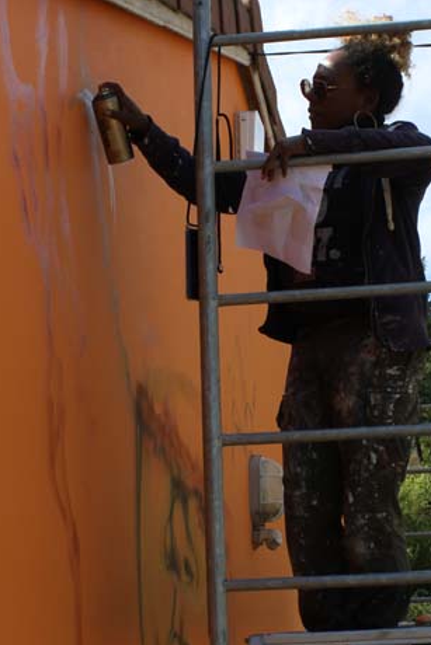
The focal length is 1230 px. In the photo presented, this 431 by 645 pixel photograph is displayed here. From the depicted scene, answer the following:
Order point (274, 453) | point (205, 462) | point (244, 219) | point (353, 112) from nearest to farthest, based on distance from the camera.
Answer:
point (205, 462)
point (244, 219)
point (353, 112)
point (274, 453)

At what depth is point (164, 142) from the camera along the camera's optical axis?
3249mm

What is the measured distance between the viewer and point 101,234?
3.21 m

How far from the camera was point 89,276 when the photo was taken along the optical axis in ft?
10.1

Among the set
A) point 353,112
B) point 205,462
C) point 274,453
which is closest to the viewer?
point 205,462

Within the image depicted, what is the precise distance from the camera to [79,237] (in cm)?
303

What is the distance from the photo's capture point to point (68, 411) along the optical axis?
2823 mm

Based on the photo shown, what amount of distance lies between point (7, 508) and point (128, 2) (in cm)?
170

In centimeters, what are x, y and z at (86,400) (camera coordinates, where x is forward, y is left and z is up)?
(295, 31, -19)

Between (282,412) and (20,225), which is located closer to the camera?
(20,225)

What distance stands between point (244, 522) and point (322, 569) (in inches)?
52.7

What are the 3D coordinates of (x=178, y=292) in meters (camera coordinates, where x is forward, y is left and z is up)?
(3.91, 0.11, 0.09)

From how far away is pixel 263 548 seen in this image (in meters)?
4.95

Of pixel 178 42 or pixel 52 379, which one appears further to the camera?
pixel 178 42

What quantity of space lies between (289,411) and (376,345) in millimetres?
353

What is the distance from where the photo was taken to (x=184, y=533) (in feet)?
12.2

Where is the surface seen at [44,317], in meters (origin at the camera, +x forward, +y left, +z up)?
(2.74, 0.37, 0.01)

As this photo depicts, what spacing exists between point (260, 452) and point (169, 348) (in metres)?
1.48

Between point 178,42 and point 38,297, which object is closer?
point 38,297

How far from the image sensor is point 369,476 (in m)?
3.25

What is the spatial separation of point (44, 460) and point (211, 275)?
0.55 meters

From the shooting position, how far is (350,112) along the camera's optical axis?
3.75 meters

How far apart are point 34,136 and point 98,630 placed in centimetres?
114
